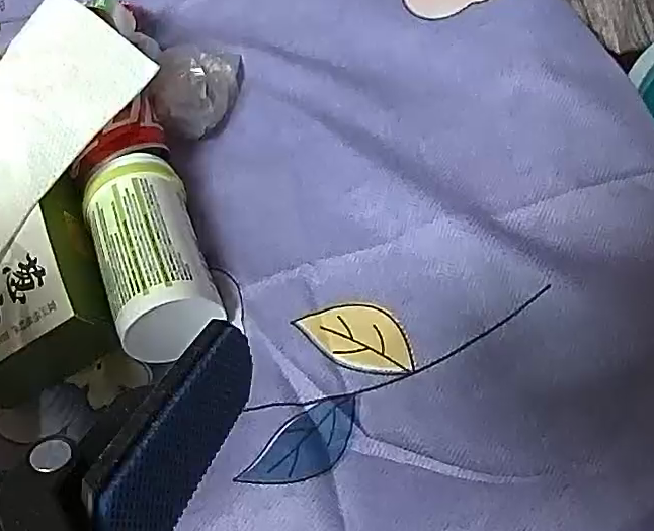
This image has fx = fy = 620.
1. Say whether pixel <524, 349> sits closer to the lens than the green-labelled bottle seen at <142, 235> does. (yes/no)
Yes.
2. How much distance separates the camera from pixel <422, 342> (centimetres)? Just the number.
25.0
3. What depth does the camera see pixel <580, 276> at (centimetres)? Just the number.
22.9
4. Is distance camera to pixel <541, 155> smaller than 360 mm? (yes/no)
Yes.
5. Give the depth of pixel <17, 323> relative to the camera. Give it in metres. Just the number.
0.251
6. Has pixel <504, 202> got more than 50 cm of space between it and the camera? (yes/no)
No.
